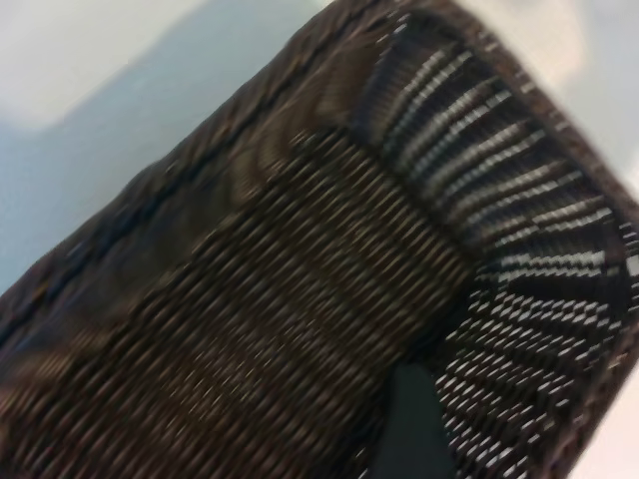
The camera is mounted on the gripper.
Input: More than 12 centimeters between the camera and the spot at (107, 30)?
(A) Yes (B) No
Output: (A) Yes
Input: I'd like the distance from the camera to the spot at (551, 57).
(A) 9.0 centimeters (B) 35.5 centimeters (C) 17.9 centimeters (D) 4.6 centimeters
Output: (B) 35.5 centimeters
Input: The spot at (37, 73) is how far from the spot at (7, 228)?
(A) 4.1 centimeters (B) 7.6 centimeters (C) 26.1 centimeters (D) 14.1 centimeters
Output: (B) 7.6 centimeters
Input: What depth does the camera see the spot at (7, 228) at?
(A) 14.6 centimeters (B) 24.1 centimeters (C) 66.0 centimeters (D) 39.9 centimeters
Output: (B) 24.1 centimeters
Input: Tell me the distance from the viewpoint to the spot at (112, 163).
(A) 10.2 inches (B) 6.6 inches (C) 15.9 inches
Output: (A) 10.2 inches
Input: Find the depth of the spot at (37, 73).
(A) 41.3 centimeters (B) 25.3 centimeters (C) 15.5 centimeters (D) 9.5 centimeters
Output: (B) 25.3 centimeters
